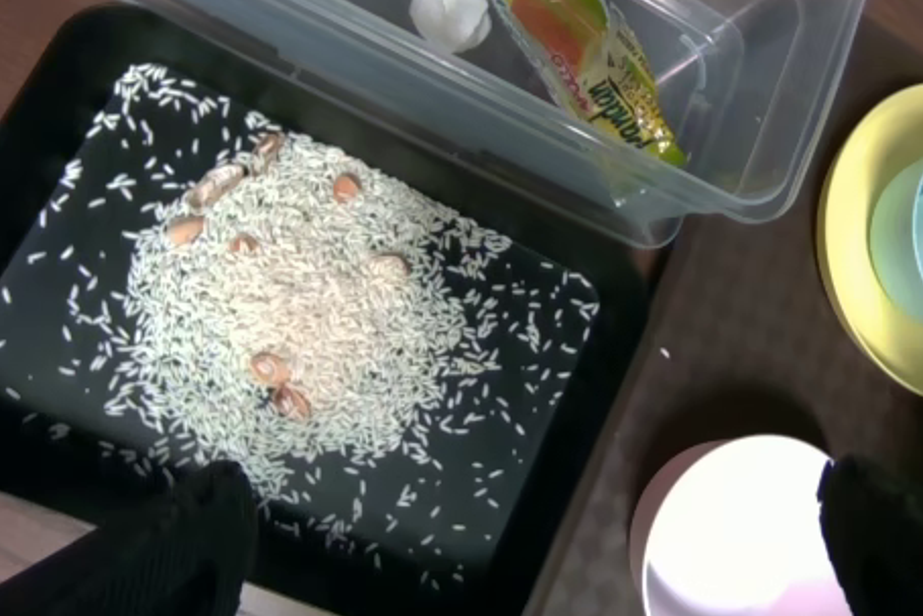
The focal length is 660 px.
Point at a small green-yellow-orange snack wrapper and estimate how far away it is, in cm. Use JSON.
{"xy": [590, 55], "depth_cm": 33.1}
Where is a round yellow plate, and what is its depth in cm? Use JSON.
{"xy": [854, 279], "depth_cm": 37.0}
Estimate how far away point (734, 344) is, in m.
0.358
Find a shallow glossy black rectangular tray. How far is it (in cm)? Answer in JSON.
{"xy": [21, 198], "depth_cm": 27.2}
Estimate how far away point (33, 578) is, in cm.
6.1
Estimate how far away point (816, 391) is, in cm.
36.7
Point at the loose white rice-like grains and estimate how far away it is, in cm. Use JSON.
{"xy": [308, 301], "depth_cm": 30.5}
